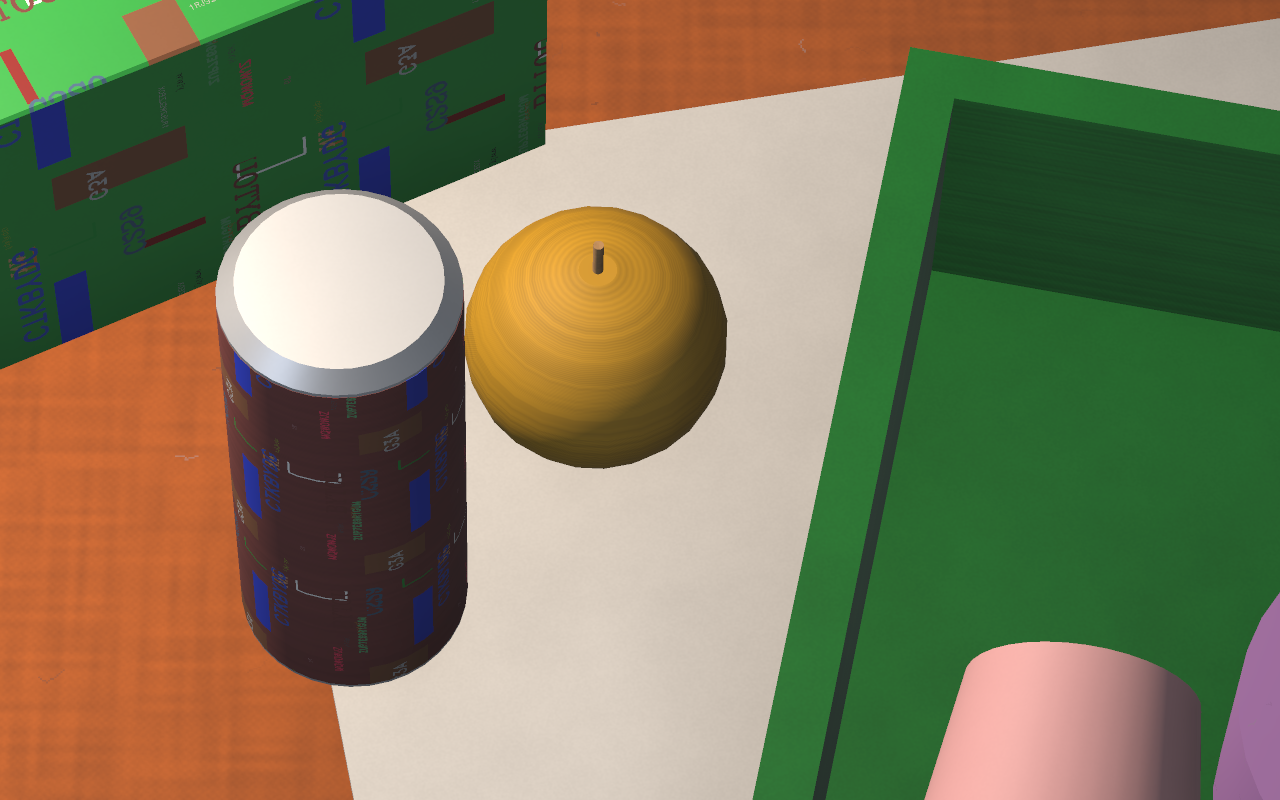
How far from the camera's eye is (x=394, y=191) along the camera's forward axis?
1.21 meters

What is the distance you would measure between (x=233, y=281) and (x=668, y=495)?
0.17m

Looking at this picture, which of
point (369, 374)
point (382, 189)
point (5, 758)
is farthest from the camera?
point (382, 189)

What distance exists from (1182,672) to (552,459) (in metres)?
0.16

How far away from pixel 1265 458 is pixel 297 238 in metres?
0.26

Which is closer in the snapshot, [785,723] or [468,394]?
[785,723]

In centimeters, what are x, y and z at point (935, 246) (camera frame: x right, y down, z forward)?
(7.2, -3.8, 120.1)

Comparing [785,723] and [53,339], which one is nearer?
[785,723]

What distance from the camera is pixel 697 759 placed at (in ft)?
3.73

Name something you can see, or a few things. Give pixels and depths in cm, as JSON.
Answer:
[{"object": "can", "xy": [346, 433], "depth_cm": 104.8}]

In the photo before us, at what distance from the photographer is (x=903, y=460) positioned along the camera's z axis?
3.871 ft

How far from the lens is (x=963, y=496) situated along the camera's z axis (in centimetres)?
117.5

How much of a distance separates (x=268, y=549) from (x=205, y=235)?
11.5 cm

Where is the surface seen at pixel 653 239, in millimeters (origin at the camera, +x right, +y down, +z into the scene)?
(3, -38, 1151)

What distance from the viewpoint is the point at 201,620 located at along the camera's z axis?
115.7cm

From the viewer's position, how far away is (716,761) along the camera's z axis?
113.8 centimetres

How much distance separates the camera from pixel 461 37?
3.853 ft

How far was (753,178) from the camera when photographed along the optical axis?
1227mm
